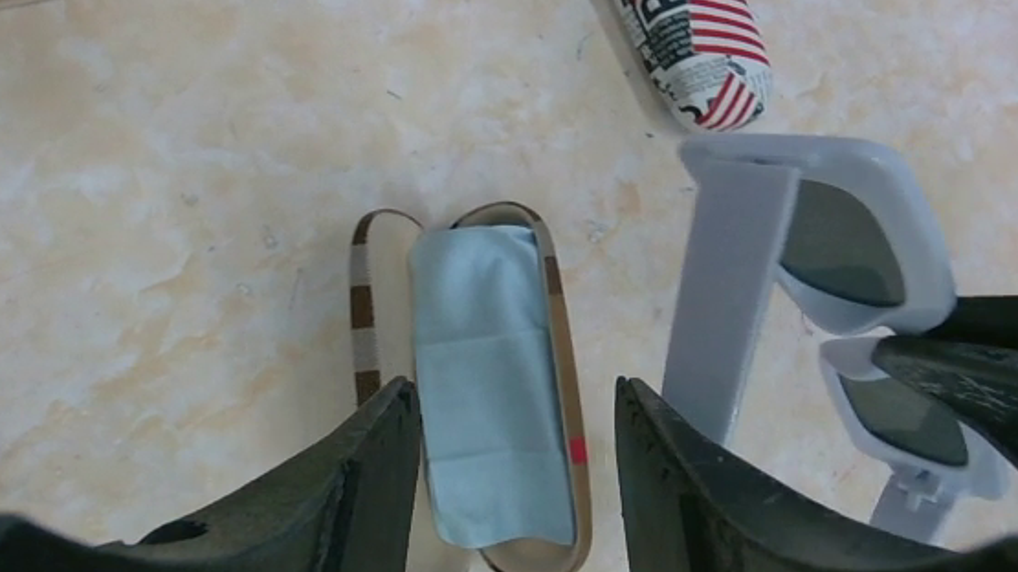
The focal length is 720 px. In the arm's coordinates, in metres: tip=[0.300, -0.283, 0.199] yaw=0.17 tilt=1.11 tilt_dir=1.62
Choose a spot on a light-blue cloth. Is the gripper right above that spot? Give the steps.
Light-blue cloth: at (497, 470)
Going straight down, the gripper lands at: (432, 433)
Gap right in the image ≈ 0.028 m
Gap up in the image ≈ -0.016 m
Image right, in the arm's axes = (cos(yaw), sin(yaw)) = (cos(0.17), sin(0.17)) = (0.986, 0.169)
Image up, in the arm's axes = (-sin(yaw), cos(yaw)) = (-0.169, 0.986)
Move = gap right · image right + gap up · image up = 0.028 · (0.986, 0.169) + (-0.016) · (-0.169, 0.986) = (0.030, -0.011) m
New position = tip + move = (0.300, -0.283) + (0.030, -0.011) = (0.330, -0.294) m
Distance to move = √(0.030² + (-0.011)²) = 0.032 m
Lined up (within 0.02 m)? 0.032 ≥ 0.02, so no
